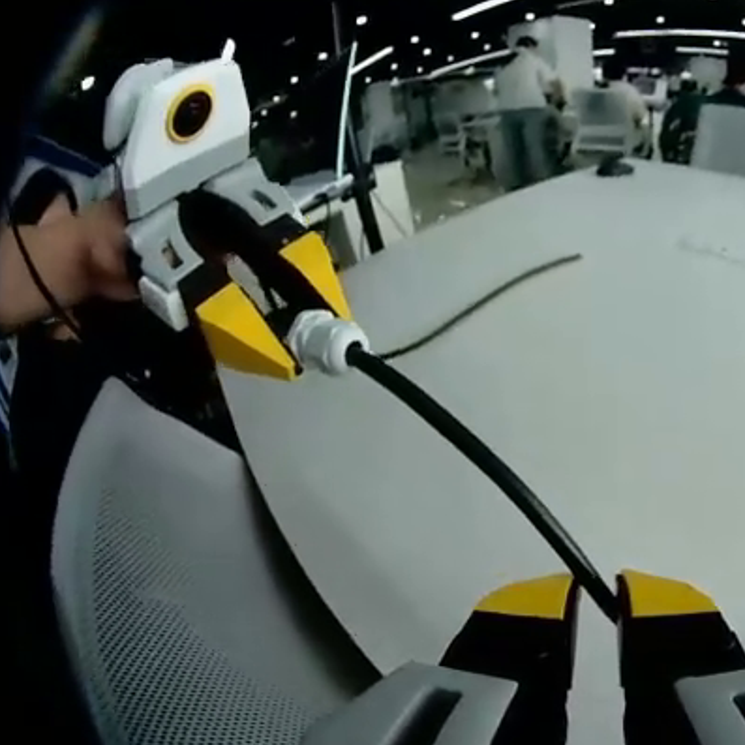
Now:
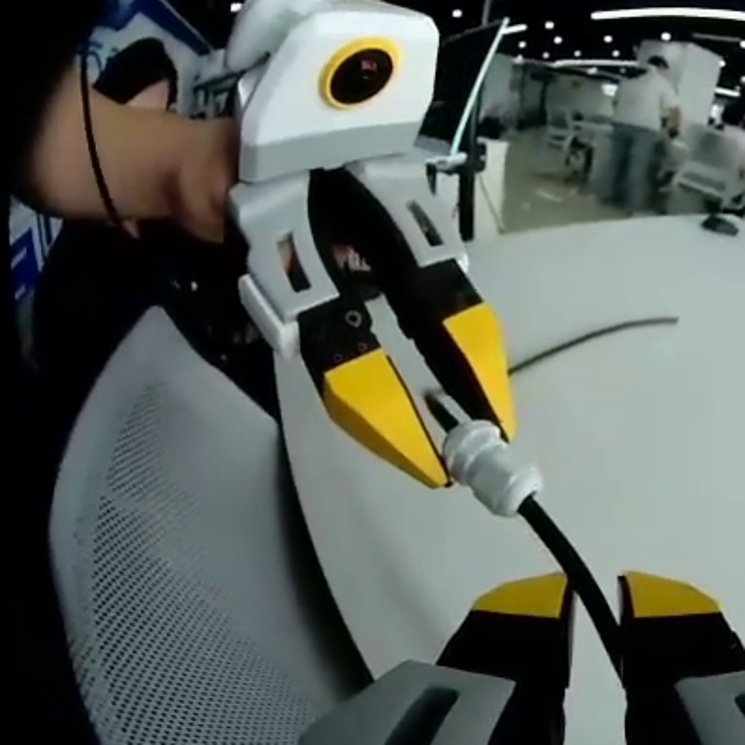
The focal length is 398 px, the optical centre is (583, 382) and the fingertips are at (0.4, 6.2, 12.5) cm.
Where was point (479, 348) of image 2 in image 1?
[309, 262]
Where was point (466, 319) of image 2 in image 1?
[297, 246]
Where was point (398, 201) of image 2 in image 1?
[242, 193]
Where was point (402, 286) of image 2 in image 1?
[250, 243]
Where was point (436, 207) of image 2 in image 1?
[271, 186]
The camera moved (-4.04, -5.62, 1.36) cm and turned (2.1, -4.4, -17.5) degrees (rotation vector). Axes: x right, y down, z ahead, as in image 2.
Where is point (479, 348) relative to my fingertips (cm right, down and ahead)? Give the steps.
In image 1: (309, 262)
Lens distortion: too large to triangulate
Depth ≈ 13.1 cm
Right of the camera = (x - centre x) · depth / focal length = (479 - 583) · 13.1 / 398 = -3.4 cm
Down from the camera = (y - centre y) · depth / focal length = (348 - 382) · 13.1 / 398 = -1.1 cm
Offset = (right, down, depth) - fingertips = (-3.4, -1.1, 13.1) - (0.4, 6.2, 12.5) = (-3.8, -7.3, 0.6) cm
Between the fingers? no
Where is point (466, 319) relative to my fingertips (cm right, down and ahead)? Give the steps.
In image 1: (297, 246)
Lens distortion: too large to triangulate
Depth ≈ 13.2 cm
Right of the camera ≈ -4.0 cm
Down from the camera ≈ -2.2 cm
Offset = (right, down, depth) - fingertips = (-4.0, -2.2, 13.2) - (0.4, 6.2, 12.5) = (-4.4, -8.4, 0.7) cm
Between the fingers? no
